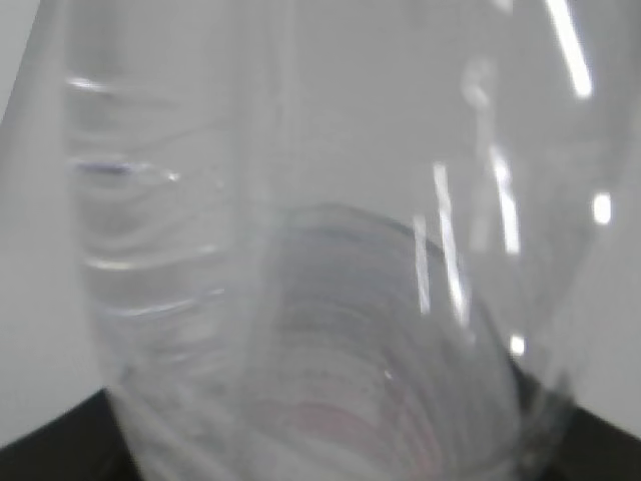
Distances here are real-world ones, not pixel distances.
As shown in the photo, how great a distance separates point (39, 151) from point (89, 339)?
176mm

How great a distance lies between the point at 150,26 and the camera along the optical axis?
47.9 cm

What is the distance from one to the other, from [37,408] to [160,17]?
0.361 m

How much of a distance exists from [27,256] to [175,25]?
0.826 ft

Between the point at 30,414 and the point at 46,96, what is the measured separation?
276 millimetres

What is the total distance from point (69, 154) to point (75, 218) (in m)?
0.062

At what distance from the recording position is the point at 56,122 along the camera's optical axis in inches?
17.69

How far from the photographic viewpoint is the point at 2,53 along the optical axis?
459 mm

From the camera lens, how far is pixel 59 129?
44.7 cm

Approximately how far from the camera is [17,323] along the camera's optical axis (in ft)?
1.280

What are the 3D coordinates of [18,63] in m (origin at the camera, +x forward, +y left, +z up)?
(0.464, 0.285, 0.148)

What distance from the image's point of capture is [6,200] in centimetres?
42.3

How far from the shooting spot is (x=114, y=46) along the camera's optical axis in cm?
47.2

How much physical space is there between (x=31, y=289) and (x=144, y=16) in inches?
10.81

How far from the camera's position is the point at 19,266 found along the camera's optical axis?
0.405 metres

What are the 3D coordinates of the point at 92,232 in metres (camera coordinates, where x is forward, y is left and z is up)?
(0.409, 0.190, -0.009)

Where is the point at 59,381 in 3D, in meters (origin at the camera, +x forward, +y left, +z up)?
(0.377, 0.200, -0.121)

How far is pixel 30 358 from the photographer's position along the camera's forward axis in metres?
0.382
